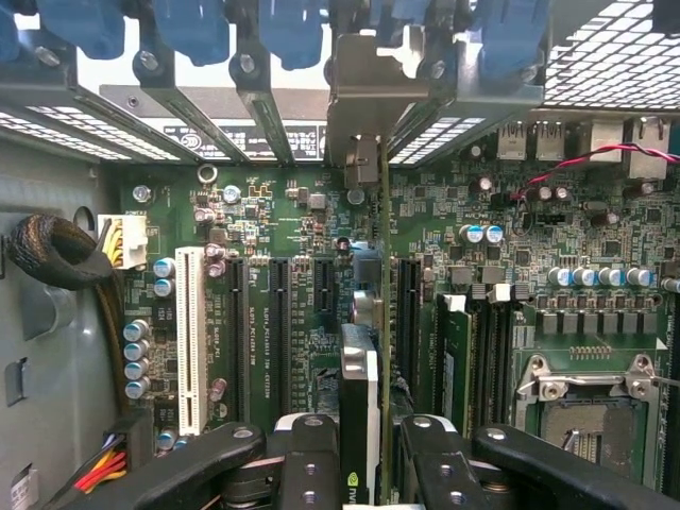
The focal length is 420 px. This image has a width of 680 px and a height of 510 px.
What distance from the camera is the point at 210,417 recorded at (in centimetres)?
20.3

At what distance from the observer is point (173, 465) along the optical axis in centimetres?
8.2

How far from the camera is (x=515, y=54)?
0.082 metres

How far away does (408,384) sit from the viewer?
0.202m

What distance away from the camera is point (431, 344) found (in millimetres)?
205

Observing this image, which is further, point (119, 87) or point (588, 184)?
point (588, 184)

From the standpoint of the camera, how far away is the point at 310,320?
7.99 inches

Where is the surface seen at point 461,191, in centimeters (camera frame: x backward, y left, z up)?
(-20.2, -5.9, 3.3)

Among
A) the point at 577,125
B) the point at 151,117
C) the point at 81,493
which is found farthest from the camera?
the point at 577,125

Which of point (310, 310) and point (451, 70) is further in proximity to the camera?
point (310, 310)

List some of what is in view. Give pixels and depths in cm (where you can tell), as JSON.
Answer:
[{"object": "blue slot latches", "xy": [192, 26], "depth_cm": 7.6}, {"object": "motherboard", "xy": [277, 227], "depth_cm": 19.9}, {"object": "processor socket", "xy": [590, 408], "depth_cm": 21.1}, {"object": "gpu", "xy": [361, 372]}]

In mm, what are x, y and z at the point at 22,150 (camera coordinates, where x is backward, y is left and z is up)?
(-141, 108, 37)

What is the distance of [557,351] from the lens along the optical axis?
8.26 inches

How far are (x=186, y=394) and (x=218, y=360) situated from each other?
0.068 feet

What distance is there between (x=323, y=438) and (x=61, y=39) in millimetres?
103

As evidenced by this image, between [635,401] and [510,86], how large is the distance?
20.0 cm

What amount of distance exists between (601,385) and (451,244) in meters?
0.105

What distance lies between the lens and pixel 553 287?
0.207 metres
